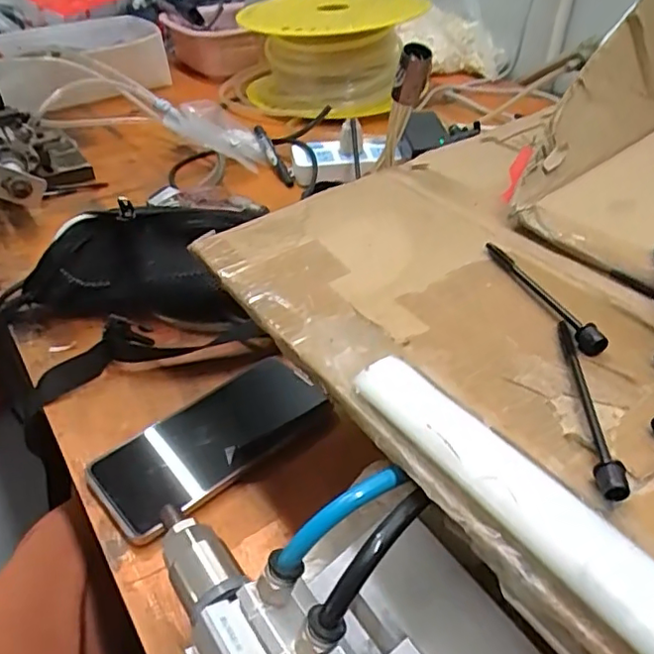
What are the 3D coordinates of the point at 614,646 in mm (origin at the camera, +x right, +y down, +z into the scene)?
(85, 95, 175)

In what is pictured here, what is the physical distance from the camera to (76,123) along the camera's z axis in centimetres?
86.7

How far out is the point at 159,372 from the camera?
486 mm

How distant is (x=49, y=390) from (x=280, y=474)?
20.8 cm

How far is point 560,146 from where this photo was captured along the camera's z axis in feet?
1.244

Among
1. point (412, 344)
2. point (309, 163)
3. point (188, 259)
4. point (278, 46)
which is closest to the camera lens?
point (412, 344)

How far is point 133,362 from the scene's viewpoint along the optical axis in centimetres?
48.3

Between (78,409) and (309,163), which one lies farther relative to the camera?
(309,163)

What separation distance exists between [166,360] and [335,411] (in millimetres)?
150

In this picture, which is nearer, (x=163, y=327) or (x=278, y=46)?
(x=163, y=327)

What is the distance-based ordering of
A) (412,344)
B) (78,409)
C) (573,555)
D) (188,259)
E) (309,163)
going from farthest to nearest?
(309,163), (188,259), (78,409), (412,344), (573,555)

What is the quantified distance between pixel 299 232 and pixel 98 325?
24.7 cm

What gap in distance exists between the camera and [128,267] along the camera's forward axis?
0.509 metres

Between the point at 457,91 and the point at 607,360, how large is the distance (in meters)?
0.903

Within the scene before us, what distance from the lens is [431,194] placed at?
1.338 ft

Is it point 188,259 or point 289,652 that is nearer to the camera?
point 289,652

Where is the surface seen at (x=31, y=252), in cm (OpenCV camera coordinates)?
(-32.4, -8.2, 64.5)

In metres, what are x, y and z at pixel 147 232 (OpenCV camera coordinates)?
(-0.158, -0.083, 0.517)

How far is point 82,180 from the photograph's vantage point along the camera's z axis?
760 mm

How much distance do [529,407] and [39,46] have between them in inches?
43.47

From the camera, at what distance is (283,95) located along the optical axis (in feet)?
3.065

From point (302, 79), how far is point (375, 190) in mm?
571

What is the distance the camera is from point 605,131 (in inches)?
15.59
